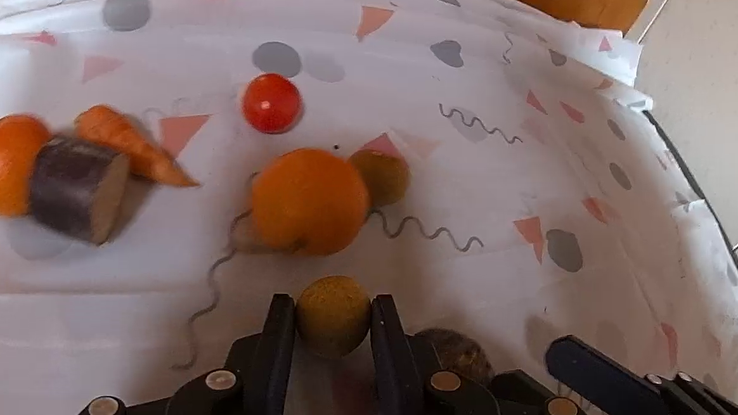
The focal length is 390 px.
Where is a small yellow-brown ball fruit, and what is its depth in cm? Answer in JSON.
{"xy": [331, 311], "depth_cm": 10.9}
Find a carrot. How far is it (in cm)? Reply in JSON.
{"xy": [103, 125], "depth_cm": 13.6}
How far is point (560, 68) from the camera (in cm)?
31.7
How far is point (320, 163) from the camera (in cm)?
12.9
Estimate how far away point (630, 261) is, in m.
0.21
